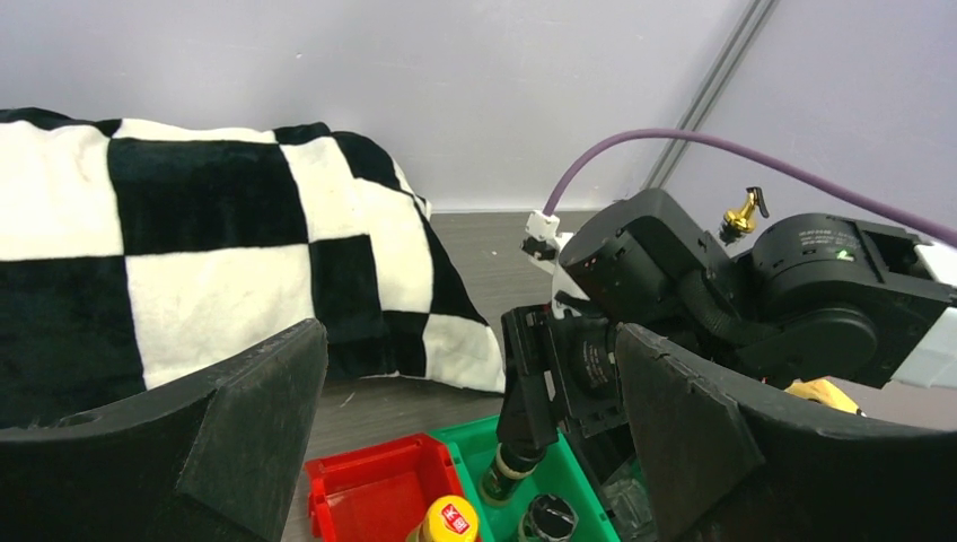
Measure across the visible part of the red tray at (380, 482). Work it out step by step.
Physical size ≈ 12.4 cm
Edges: (309, 511), (456, 476)
Apparent size = √((456 - 309)² + (511 - 476)²) = 151 px
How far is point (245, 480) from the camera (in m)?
0.098
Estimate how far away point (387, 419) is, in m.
0.541
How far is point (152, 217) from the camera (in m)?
0.406
